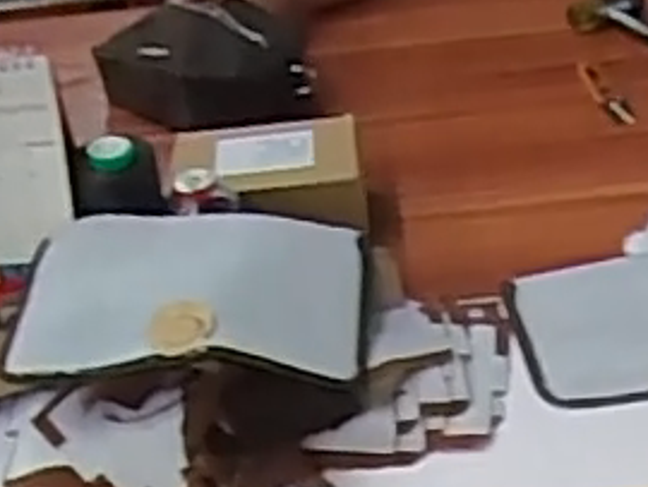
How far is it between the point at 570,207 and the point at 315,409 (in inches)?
11.69

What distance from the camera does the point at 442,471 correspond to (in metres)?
0.745

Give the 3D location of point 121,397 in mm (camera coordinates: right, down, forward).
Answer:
(-114, 86, 759)

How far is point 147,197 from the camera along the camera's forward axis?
2.865 feet

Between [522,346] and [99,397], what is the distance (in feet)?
0.846

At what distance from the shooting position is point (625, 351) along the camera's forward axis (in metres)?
0.813

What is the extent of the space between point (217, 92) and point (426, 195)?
0.650 feet

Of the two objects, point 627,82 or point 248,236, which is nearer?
point 248,236

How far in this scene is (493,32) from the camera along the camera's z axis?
1210 mm

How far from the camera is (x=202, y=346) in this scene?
0.741m

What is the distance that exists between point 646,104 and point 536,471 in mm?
405

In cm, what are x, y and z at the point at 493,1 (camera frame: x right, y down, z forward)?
(15.4, -22.1, 124.2)

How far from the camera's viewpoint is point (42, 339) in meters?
0.755

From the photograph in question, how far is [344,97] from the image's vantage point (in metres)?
1.122

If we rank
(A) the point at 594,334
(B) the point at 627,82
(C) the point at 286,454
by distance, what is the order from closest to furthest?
(C) the point at 286,454 < (A) the point at 594,334 < (B) the point at 627,82

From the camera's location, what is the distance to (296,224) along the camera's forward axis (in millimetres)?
841

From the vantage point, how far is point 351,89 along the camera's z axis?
113.6cm

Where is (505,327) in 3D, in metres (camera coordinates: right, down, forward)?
(0.113, 0.052, 0.844)

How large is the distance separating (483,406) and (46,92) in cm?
32.8

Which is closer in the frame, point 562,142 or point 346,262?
point 346,262

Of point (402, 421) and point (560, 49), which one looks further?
point (560, 49)

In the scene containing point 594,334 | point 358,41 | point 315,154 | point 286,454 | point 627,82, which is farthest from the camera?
point 358,41

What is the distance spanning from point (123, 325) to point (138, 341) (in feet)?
0.057
